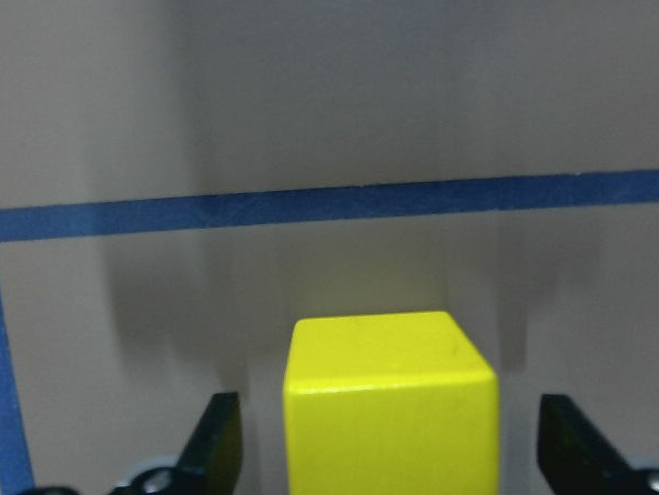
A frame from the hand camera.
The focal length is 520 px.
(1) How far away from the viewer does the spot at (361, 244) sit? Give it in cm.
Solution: Approx. 16.9 centimeters
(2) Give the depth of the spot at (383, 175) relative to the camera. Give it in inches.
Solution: Approx. 6.5 inches
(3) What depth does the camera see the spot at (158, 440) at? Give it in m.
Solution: Approx. 0.183 meters
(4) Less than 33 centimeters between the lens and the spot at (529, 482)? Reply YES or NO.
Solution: YES
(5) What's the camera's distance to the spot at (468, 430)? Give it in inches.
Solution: Approx. 4.9 inches
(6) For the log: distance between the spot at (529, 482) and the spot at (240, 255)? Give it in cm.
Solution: Approx. 13.3 centimeters
